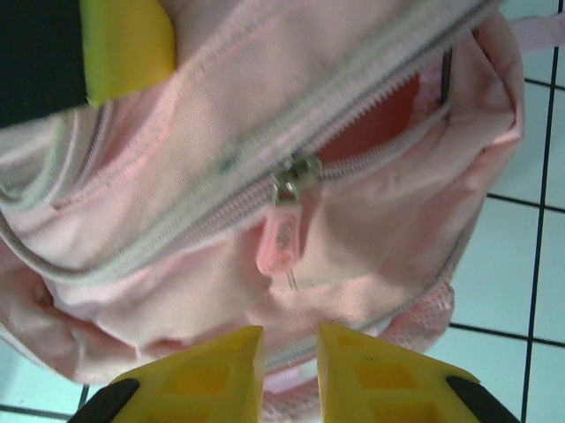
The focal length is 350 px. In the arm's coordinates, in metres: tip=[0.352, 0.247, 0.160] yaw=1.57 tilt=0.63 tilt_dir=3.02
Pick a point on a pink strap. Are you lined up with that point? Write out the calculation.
Pink strap: at (536, 33)
Spot straight below the gripper: (269, 301)
Gap right in the image ≈ 0.220 m
Gap up in the image ≈ 0.210 m
Image right, in the arm's axes = (cos(yaw), sin(yaw)) = (cos(1.57), sin(1.57)) = (0.001, 1.000)
Image up, in the arm's axes = (-sin(yaw), cos(yaw)) = (-1.000, 0.001)
Move = gap right × image right + gap up × image up = 0.220 × (0.001, 1.000) + 0.210 × (-1.000, 0.001) = (-0.210, 0.220) m
Target = tip + move = (0.352, 0.247) + (-0.210, 0.220) = (0.142, 0.467) m
Distance to move = √((-0.210)² + 0.220²) = 0.304 m
Lined up (within 0.02 m)? 0.304 ≥ 0.02, so no
